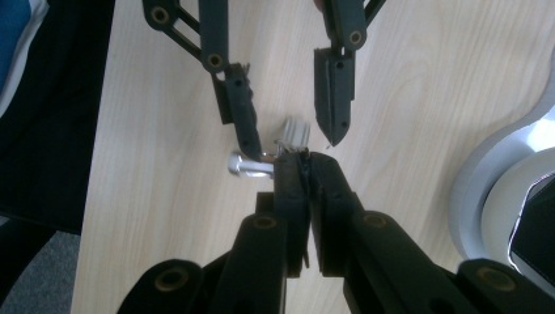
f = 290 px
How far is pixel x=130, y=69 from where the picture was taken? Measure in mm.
about 227 mm
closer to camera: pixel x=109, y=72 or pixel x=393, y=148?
pixel x=109, y=72
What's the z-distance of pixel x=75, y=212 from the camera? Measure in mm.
about 293 mm
